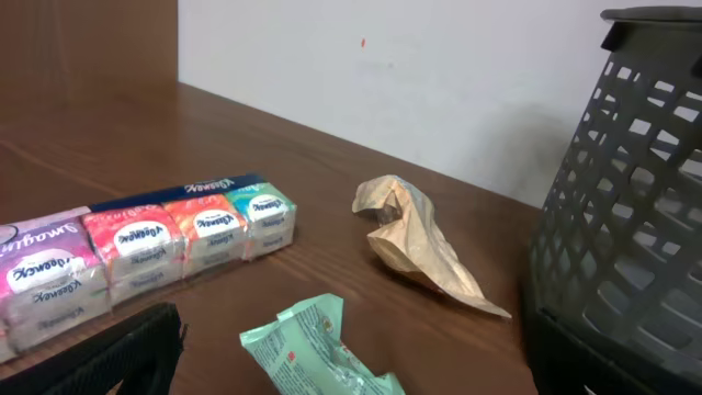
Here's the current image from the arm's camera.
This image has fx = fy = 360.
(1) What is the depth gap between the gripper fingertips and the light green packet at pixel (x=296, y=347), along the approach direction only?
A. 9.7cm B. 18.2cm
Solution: A
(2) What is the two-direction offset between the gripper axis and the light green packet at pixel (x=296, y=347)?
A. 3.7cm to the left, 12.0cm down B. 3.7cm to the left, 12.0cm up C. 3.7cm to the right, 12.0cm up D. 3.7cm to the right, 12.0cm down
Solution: A
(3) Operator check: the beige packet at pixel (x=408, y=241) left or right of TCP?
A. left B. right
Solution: B
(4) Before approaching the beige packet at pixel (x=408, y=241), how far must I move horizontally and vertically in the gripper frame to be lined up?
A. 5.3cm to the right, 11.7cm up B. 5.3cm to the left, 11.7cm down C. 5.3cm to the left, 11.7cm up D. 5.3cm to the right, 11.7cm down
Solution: D
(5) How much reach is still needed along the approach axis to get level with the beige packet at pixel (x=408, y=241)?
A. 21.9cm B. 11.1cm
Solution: A
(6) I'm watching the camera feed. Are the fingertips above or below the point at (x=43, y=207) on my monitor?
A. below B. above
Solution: A
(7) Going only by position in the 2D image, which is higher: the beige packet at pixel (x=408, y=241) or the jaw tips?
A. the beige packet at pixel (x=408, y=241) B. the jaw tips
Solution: A
